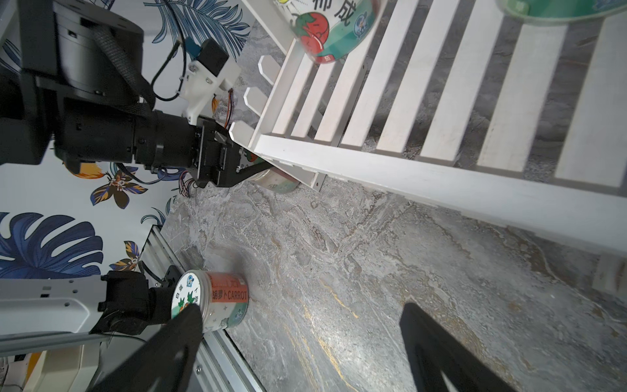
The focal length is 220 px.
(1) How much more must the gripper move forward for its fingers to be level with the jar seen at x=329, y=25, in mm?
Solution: 168 mm
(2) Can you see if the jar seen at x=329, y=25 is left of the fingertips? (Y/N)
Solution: N
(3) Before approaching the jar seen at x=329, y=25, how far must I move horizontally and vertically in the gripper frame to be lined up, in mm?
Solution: right 21 mm, up 123 mm
